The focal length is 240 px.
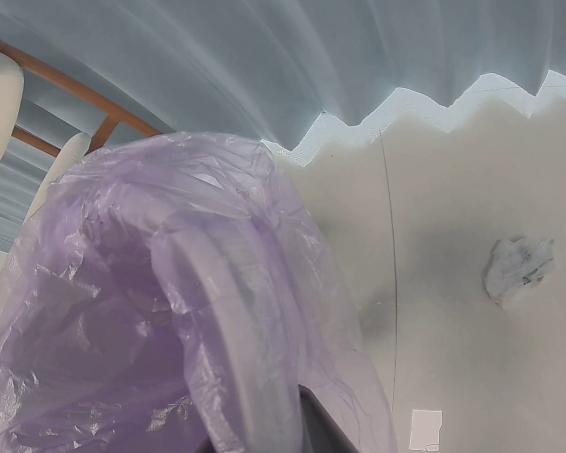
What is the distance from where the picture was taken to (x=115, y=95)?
0.456 m

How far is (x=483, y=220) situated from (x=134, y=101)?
0.758m

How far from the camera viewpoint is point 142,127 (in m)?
0.478

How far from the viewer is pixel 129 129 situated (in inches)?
23.43

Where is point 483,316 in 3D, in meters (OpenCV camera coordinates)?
(0.309, 0.124, 0.287)

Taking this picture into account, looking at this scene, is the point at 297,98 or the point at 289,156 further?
the point at 289,156

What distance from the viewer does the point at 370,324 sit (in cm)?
37.6

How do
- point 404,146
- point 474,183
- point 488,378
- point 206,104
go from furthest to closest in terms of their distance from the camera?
1. point 206,104
2. point 404,146
3. point 474,183
4. point 488,378

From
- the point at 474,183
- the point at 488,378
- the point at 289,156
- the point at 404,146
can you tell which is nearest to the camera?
the point at 488,378

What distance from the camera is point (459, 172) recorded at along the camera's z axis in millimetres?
405

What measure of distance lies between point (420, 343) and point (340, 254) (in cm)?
21.8

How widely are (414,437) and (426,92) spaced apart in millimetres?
655

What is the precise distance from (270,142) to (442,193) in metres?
0.477

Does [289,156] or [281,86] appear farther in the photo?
[289,156]

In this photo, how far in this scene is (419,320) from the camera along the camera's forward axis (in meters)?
0.338

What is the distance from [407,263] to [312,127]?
0.461 metres

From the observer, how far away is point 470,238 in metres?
0.347

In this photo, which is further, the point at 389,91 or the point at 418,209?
the point at 389,91

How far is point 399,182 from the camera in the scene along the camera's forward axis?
18.30 inches

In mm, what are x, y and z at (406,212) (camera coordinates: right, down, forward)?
(232, -32, 430)

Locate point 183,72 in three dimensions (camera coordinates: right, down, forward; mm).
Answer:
(-230, -374, 514)

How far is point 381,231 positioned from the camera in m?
0.441

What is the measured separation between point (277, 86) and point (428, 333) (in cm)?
56.6
